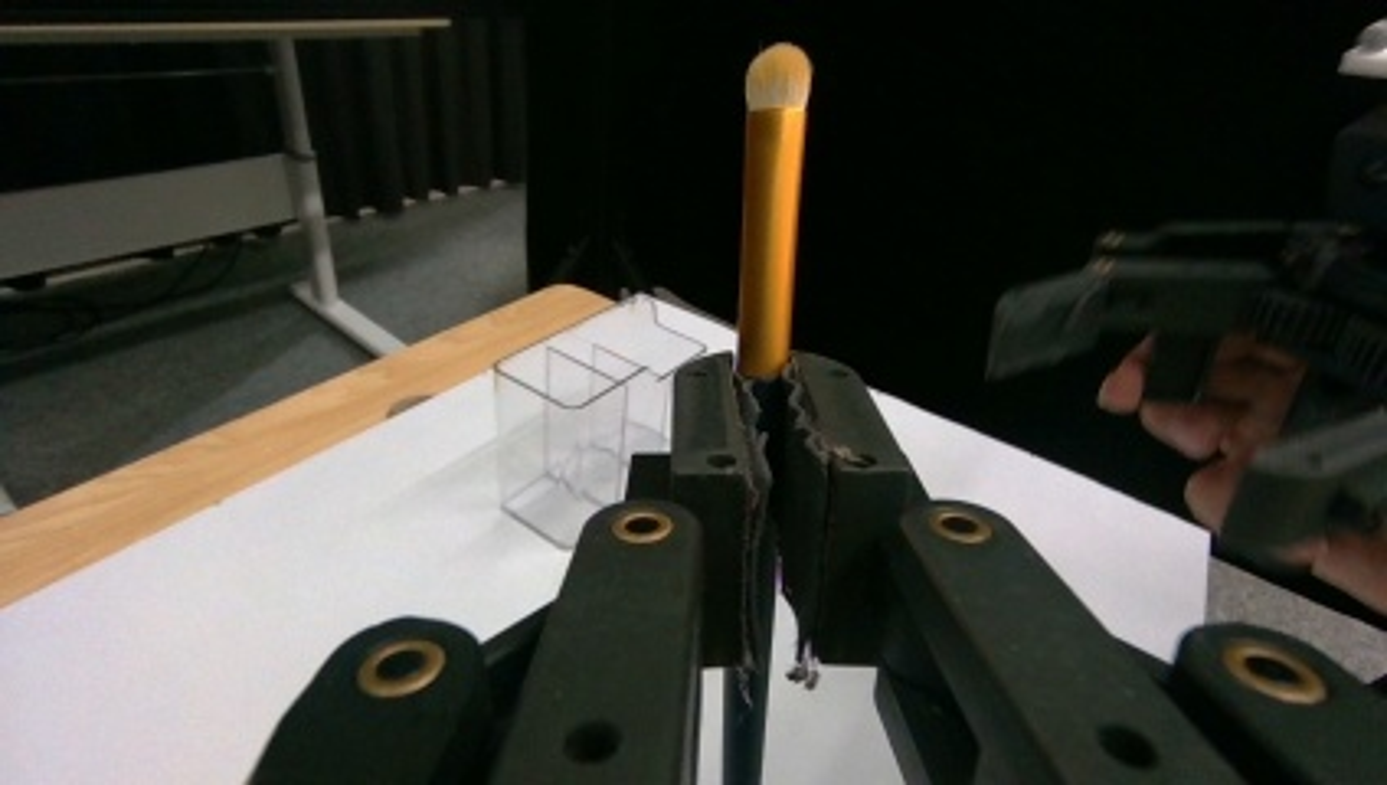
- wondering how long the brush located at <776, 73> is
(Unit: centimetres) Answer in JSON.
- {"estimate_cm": 4.0}
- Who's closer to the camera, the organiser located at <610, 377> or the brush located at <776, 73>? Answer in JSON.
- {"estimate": "brush"}
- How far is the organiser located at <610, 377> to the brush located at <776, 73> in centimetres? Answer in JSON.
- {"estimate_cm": 31.4}
